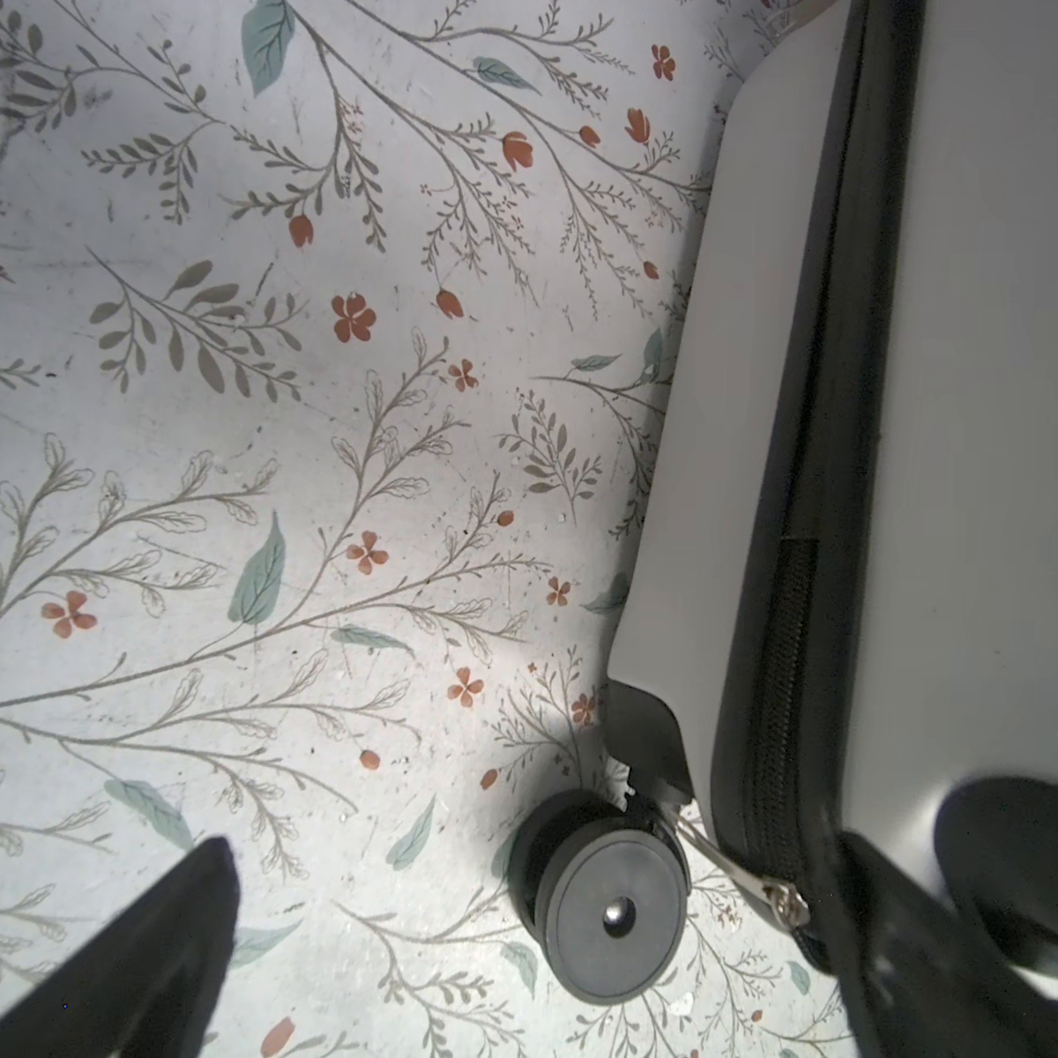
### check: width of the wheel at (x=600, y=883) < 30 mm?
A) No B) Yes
A) No

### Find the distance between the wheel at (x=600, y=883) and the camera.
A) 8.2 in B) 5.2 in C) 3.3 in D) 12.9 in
A) 8.2 in

